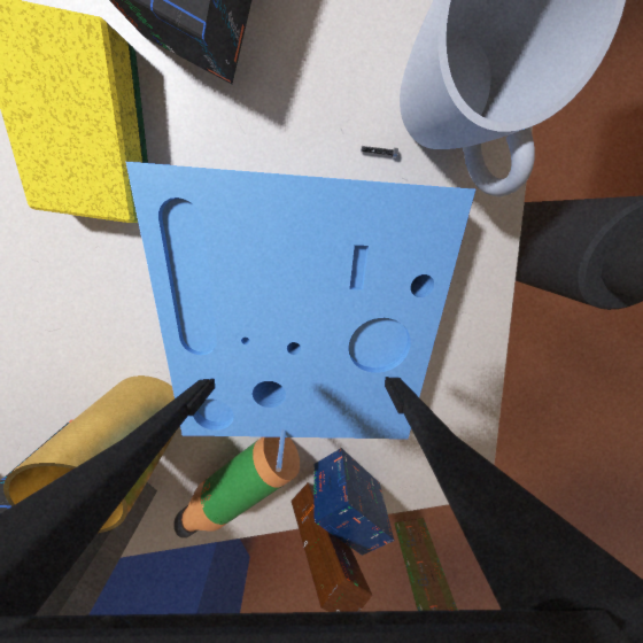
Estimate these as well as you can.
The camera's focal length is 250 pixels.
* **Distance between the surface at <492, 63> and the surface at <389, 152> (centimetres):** 7.8
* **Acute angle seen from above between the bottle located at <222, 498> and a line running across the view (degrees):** 42
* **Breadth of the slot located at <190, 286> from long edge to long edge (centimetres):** 2.7
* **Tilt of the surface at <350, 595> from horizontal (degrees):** 23
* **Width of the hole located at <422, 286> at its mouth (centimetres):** 1.7
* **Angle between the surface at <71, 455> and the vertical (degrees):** 0
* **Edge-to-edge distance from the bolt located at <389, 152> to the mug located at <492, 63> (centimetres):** 1.1
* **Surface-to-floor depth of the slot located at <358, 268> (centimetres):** 0.5
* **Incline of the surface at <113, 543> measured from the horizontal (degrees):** 90
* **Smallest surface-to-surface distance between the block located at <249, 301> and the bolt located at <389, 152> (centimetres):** 2.0
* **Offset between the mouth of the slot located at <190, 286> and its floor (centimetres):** 0.5
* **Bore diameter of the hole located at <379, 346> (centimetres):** 4.9
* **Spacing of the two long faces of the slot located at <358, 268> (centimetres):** 1.0
